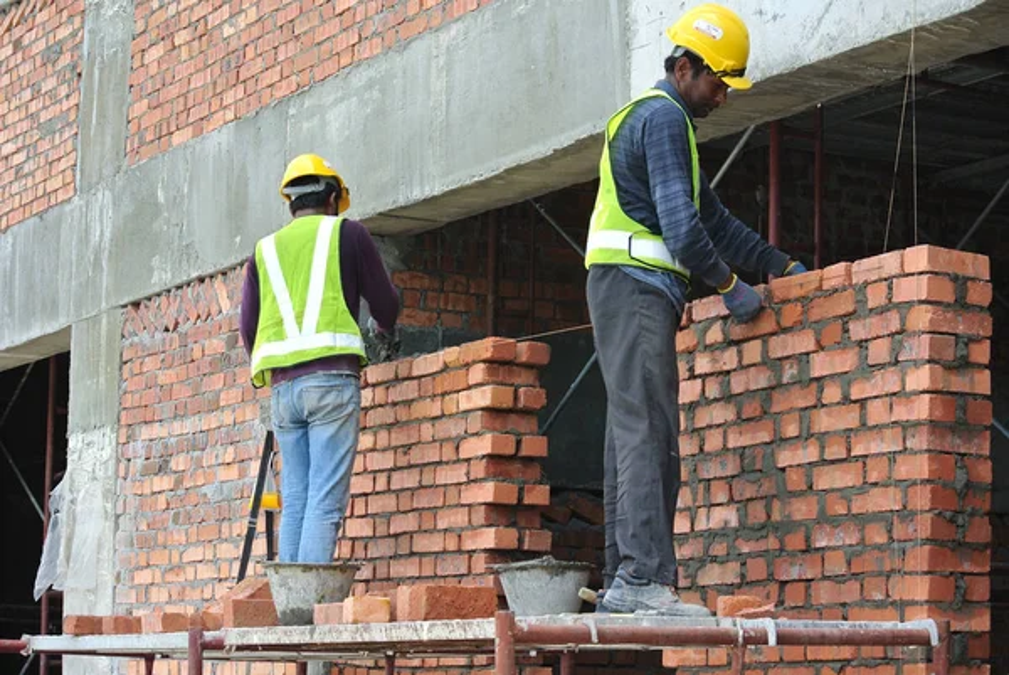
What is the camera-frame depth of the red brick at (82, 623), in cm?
1136.3
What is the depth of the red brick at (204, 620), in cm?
1082.8
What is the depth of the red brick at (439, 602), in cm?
878.6
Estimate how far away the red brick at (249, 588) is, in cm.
1121.1
